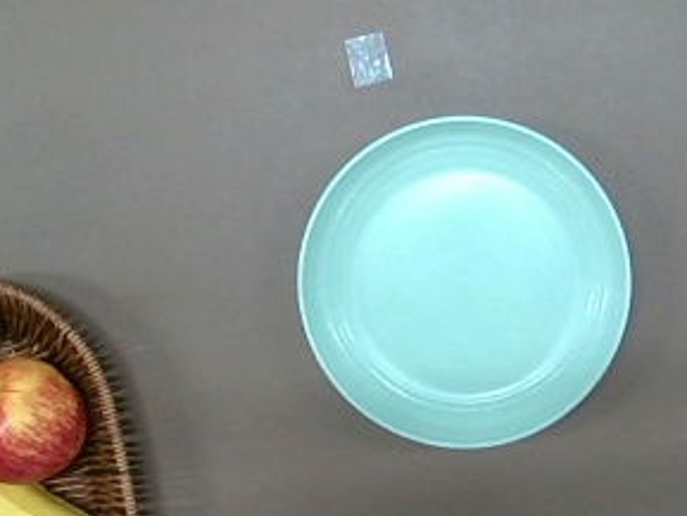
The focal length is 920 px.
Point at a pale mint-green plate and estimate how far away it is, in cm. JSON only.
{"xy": [467, 277], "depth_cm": 56.5}
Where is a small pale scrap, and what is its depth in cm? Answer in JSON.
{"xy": [367, 51], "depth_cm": 56.2}
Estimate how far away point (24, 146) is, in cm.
58.6
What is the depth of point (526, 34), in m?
0.554
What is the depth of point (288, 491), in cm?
59.3
